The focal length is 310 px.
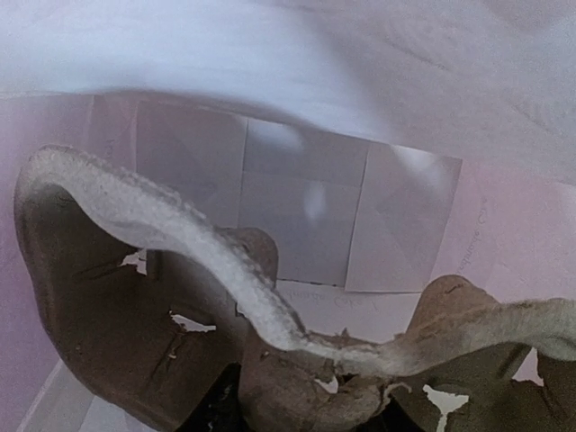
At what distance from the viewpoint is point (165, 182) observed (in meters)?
0.180

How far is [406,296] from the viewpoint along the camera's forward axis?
208mm

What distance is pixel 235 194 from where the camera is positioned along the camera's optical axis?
0.184 meters

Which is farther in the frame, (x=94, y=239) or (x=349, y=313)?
(x=349, y=313)

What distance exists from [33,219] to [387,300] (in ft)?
0.698

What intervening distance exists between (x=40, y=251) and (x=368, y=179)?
0.176 m

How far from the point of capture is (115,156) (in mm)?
173

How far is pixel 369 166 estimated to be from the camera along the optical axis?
0.185m

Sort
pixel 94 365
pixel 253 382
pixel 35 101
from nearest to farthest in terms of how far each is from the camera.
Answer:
1. pixel 253 382
2. pixel 94 365
3. pixel 35 101

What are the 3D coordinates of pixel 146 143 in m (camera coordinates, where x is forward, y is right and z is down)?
(0.174, -0.092, -0.044)

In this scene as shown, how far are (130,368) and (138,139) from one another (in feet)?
0.445

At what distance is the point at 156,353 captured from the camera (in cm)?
10.3

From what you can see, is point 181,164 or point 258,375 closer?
point 258,375

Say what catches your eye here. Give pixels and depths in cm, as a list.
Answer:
- brown moulded-pulp carrier [117, 297]: 11.1 cm

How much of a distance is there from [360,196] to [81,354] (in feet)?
0.565

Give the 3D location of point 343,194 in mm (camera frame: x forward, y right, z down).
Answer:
(188, 32, -12)

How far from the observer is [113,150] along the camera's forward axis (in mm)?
172

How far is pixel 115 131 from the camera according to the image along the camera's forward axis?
0.557 ft
